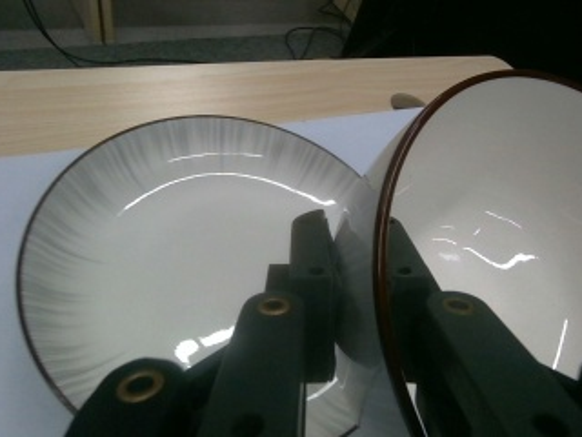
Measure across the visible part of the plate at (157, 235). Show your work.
Actual size ≈ 16.6 cm
Edge pixels: (38, 366), (271, 126)
Size in pixels = sqrt((271 - 38)^2 + (366 - 126)^2) = 334 px
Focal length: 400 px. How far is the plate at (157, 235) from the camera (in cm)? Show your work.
Distance = focal length * actual size / size in pixels = 400 * 16.6 / 334 = 19.9 cm
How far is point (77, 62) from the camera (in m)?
1.232
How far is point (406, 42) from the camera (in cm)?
135.6
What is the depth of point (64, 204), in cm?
17.7
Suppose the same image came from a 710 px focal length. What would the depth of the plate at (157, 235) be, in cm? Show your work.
Distance = focal length * actual size / size in pixels = 710 * 16.6 / 334 = 35.3 cm
